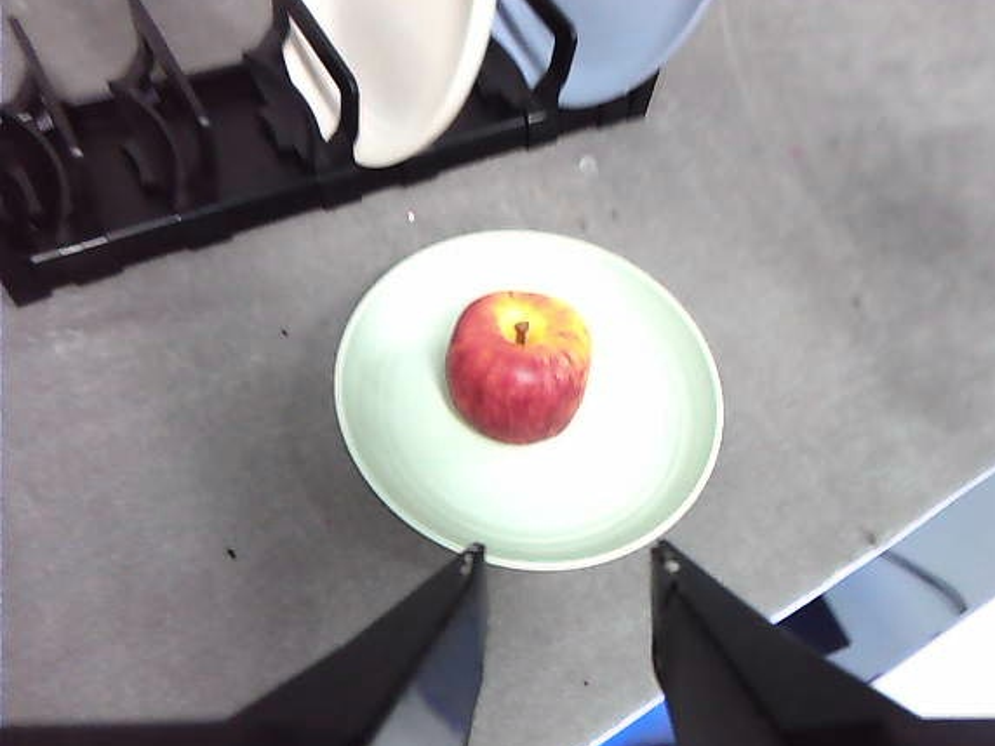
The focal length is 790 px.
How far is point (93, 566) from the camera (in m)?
0.344
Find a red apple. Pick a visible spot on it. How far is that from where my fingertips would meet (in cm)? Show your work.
Where the fingertips would meet: at (569, 569), depth ≈ 13.3 cm
Red apple: at (519, 348), depth ≈ 35.7 cm
Forward = object depth − fingertip depth = 35.7 − 13.3 = 22.4 cm
Right of the fingertips ≈ -2.3 cm
Down from the fingertips ≈ -5.5 cm
Distance = √(forward² + right² + down²) = √(22.4² + (-2.3)² + (-5.5)²) = 23.2 cm
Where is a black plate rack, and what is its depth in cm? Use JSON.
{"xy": [183, 160], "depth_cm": 43.1}
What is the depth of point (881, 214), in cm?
54.8
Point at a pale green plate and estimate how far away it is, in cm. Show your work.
Pixel: (574, 499)
Edge pixels: (345, 335), (711, 462)
Span in the image = √((711 − 345)² + (462 − 335)²) = 387 px
Physical span ≈ 19.5 cm
Distance from the camera = focal length × physical span ÷ span in the image = 790 × 19.5 ÷ 387 = 39.8 cm
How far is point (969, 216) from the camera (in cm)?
56.4
